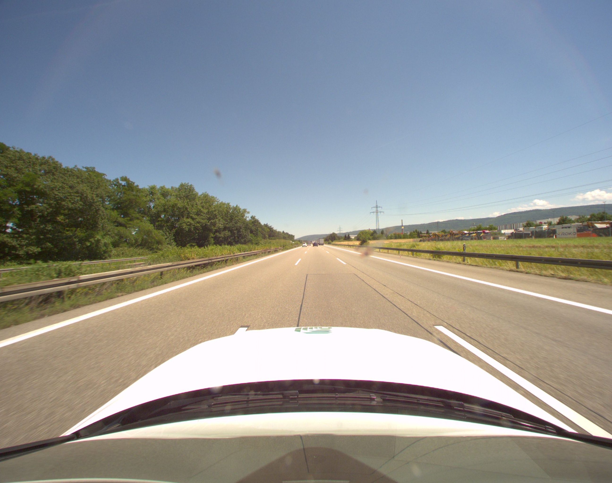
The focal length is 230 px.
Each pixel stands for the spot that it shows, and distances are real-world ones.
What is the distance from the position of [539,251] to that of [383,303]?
49.7 ft

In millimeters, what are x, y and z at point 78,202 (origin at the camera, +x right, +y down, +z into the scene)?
(-27567, -4380, 27225)

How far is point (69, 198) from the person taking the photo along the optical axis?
26.8 metres

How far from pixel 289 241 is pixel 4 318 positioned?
54563mm

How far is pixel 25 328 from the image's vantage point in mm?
4244

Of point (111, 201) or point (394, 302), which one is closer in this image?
point (394, 302)

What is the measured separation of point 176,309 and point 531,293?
9.68m

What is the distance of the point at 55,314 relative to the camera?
5.13 metres

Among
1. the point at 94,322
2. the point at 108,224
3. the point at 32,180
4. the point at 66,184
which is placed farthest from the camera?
the point at 108,224

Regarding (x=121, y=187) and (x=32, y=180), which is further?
(x=121, y=187)

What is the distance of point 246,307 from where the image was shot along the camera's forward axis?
5454mm

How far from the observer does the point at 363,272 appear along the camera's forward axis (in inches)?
452

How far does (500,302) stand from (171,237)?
60067 millimetres

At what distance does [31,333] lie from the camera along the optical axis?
13.0 ft

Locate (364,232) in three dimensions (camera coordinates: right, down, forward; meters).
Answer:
(14.82, -1.96, 62.07)

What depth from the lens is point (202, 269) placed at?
13.6 meters

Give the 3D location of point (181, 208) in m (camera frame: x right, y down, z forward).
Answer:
(-30.67, -7.39, 54.40)

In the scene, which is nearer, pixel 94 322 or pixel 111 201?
pixel 94 322

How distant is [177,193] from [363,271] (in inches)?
3060

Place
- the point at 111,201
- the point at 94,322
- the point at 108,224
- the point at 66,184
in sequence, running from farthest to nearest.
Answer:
the point at 111,201 → the point at 108,224 → the point at 66,184 → the point at 94,322

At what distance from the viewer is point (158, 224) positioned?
2278 inches

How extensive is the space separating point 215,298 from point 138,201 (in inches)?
1968

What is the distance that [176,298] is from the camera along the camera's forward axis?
6406 millimetres
